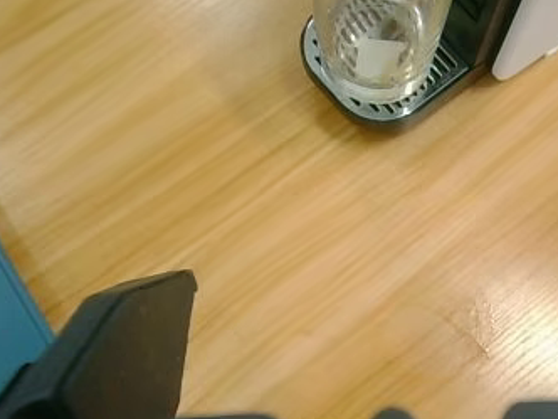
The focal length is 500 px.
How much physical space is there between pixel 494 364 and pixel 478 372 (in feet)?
0.037

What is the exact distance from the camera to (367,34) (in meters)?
0.248

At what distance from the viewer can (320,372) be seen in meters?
0.265

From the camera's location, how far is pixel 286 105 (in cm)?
32.8

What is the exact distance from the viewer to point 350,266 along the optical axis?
28.6 centimetres

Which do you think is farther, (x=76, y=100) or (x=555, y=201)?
(x=76, y=100)

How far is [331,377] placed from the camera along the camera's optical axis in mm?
263

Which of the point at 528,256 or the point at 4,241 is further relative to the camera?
the point at 4,241

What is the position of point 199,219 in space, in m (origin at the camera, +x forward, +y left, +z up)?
(0.306, 0.045, -0.007)

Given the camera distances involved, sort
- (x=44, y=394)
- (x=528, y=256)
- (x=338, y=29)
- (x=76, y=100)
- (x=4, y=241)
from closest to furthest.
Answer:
(x=44, y=394), (x=338, y=29), (x=528, y=256), (x=4, y=241), (x=76, y=100)

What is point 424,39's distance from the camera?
255 millimetres

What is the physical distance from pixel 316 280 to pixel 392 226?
55 mm

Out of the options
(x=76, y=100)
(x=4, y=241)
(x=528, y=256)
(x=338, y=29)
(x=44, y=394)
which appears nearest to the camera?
(x=44, y=394)

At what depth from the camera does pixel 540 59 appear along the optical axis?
32.5 cm

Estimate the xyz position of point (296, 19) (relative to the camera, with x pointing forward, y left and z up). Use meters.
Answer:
(0.350, -0.014, 0.118)

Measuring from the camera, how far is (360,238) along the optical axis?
292mm

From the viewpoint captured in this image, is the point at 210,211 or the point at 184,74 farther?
the point at 184,74

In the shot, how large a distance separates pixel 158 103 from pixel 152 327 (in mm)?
249

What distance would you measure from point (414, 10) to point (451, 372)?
0.592ft

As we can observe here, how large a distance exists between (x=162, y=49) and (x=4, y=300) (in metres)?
0.172

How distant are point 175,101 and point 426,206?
163 millimetres

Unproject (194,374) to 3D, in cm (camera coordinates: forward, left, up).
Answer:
(27.2, 4.7, -8.9)

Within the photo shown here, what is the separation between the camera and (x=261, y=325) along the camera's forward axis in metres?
0.279
